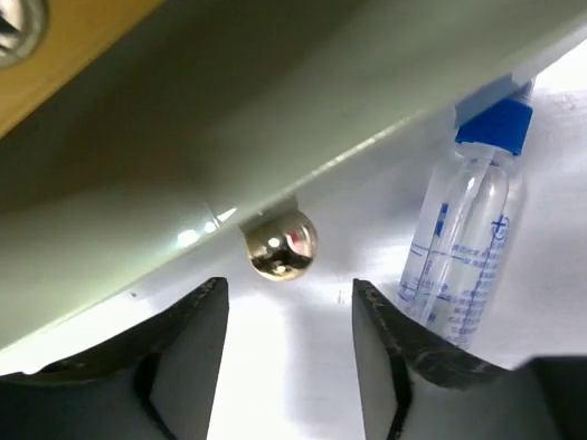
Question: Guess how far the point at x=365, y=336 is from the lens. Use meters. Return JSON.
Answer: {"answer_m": 0.111}

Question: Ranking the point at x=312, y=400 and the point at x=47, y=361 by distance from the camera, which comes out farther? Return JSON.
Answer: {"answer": "point at x=47, y=361"}

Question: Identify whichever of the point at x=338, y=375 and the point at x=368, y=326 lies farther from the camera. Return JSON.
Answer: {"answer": "point at x=338, y=375"}

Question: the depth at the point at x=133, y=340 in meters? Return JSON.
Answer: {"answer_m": 0.090}

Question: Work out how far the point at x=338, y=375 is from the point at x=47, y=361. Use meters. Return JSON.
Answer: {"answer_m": 0.170}

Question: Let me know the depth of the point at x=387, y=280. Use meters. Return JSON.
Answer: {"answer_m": 0.185}

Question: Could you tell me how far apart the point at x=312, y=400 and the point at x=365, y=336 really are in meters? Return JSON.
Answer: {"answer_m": 0.104}

